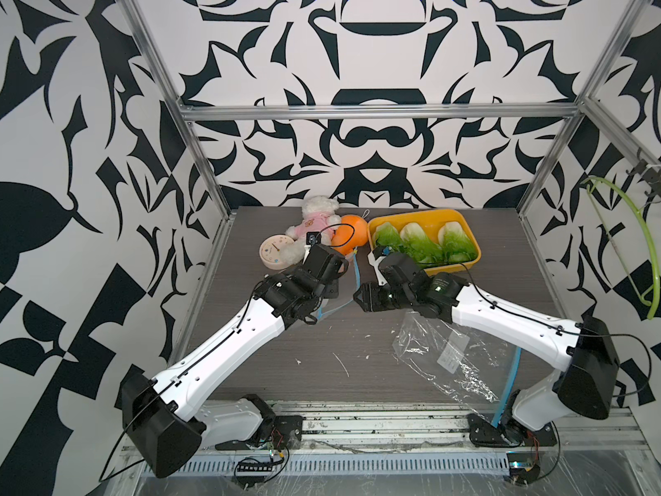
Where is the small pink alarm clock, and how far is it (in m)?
(270, 256), 1.051 m
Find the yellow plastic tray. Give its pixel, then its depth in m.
(439, 238), 1.082 m
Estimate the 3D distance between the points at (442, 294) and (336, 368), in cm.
44.9
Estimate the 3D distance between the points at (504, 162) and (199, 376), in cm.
112.3
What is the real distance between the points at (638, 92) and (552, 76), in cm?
21.1
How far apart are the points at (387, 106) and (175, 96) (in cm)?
61.8
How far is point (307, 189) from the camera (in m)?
1.199
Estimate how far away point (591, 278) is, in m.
0.915
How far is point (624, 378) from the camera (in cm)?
80.5
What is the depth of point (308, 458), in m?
0.715
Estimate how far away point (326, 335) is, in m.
0.912
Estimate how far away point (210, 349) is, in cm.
43.8
